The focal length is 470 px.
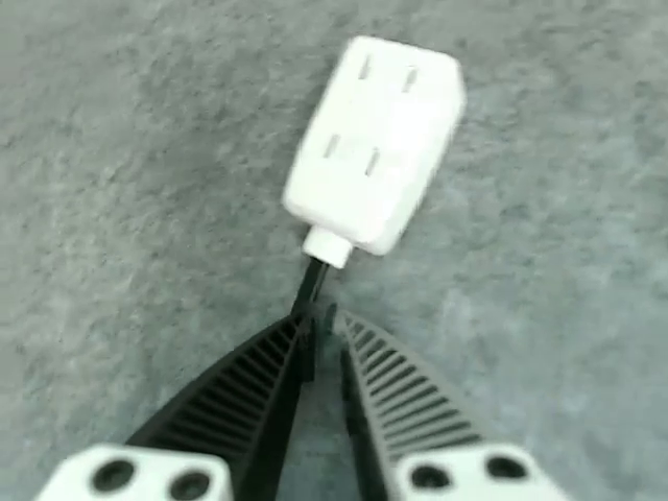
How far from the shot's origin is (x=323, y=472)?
0.293 ft

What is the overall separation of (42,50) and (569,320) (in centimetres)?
14.3

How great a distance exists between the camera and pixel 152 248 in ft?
0.353

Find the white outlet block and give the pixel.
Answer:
(376, 146)

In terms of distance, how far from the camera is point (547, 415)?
0.079 m

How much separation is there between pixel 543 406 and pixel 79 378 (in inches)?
3.81

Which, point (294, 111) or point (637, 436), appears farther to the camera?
point (294, 111)

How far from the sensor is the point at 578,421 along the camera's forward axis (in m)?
0.078

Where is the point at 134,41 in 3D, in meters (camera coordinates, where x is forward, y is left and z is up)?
(0.118, 0.050, 0.052)

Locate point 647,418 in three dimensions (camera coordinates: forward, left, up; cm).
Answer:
(7.5, -5.0, -2.7)

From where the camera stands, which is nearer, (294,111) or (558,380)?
(558,380)

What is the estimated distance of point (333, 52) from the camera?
0.102m

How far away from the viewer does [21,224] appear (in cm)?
11.9

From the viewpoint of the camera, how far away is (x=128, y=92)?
0.116 metres

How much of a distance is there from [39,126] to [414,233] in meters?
0.102

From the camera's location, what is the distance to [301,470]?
0.091m
